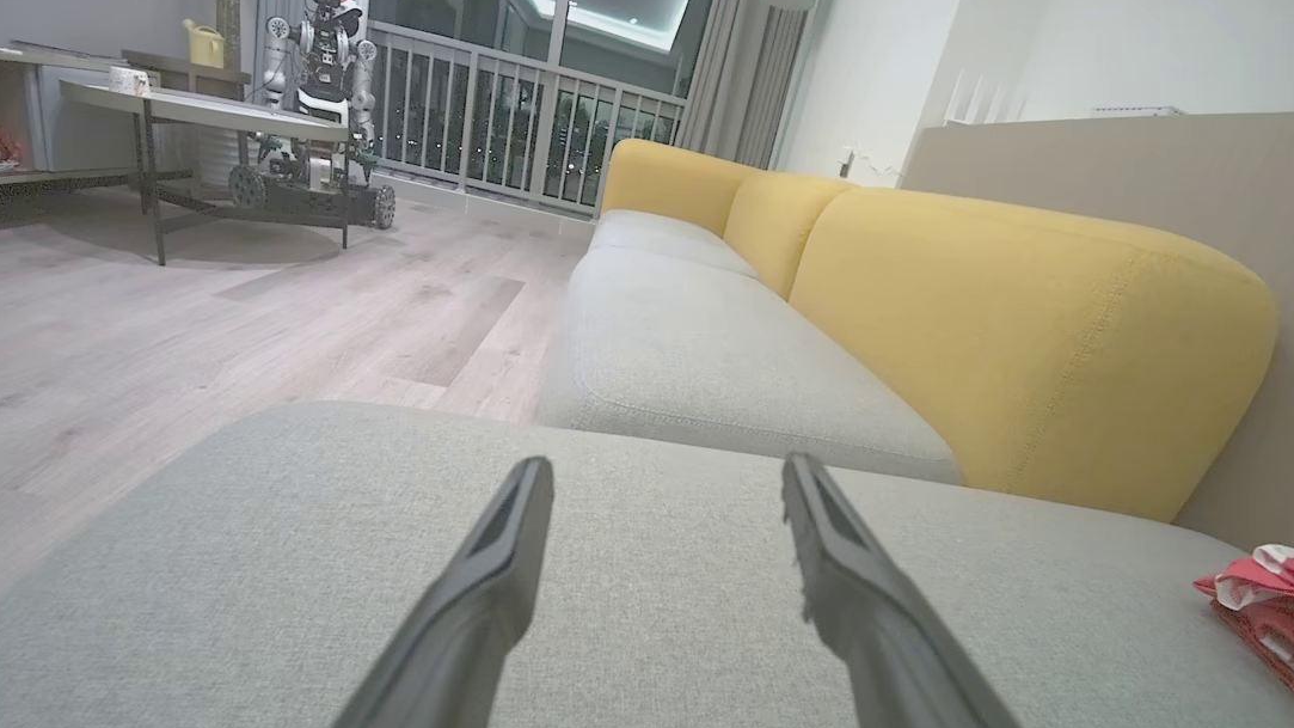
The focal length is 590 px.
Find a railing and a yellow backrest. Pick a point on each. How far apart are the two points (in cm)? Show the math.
Railing: pixel (474, 132), depth: about 341.1 cm
Yellow backrest: pixel (1069, 332), depth: about 70.9 cm
Offset in the image plane: about 209.8 cm
Depth offset = 341.1 - 70.9 = 270.2 cm
Distance = sqrt(offset in the image plane^2 + depth offset^2) = sqrt(209.8^2 + 270.2^2) = 342.1 cm
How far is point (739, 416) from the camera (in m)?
0.722
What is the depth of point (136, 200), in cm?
212.5
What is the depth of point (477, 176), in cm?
348.8
